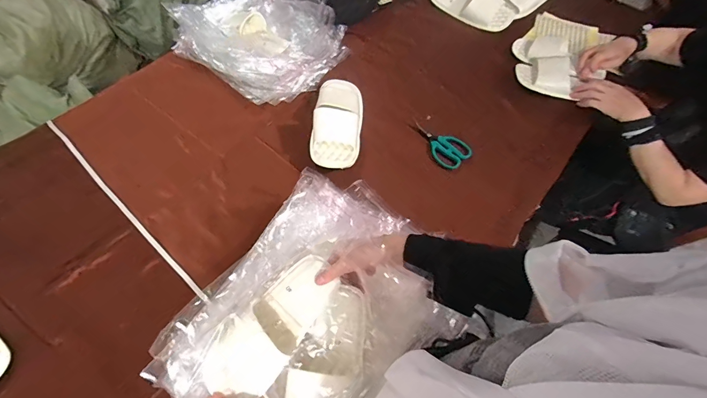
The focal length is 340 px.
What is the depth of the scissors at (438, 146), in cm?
80.9
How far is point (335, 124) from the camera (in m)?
0.759
